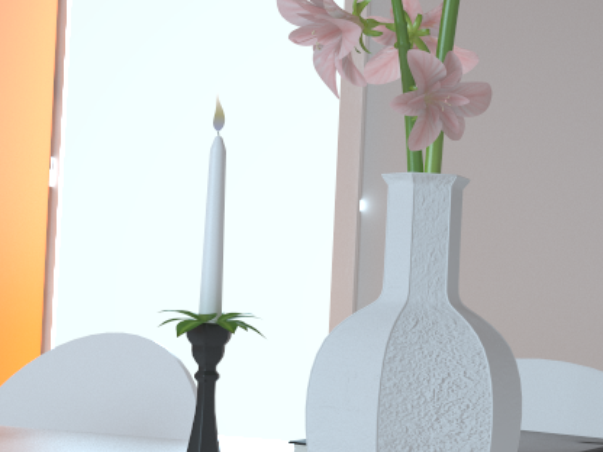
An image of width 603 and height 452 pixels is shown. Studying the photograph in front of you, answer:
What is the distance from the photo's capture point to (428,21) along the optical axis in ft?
2.92

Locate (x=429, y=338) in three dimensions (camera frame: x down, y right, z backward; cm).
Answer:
(7, 8, -81)

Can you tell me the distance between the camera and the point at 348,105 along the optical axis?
142 inches

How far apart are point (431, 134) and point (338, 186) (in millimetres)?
2763

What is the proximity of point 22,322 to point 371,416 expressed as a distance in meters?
3.04

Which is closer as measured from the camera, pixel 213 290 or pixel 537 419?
pixel 213 290

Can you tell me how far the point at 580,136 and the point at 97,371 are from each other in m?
2.16

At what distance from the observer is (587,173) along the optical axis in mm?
3424

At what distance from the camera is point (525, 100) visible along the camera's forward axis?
3486 millimetres

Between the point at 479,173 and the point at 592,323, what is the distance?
513 millimetres

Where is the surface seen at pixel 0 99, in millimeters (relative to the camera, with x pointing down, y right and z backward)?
(-346, -824, -3600)

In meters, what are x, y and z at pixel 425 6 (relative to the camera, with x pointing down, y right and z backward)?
(-0.61, 0.35, -3.58)

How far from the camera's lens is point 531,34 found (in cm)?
349

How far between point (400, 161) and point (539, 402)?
2.27 metres

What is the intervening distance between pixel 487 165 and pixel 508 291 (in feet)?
1.15

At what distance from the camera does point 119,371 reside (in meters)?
1.54

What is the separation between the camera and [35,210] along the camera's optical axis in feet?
12.3

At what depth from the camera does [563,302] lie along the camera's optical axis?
342 centimetres

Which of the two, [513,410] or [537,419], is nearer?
[513,410]

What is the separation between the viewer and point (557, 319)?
3422 mm
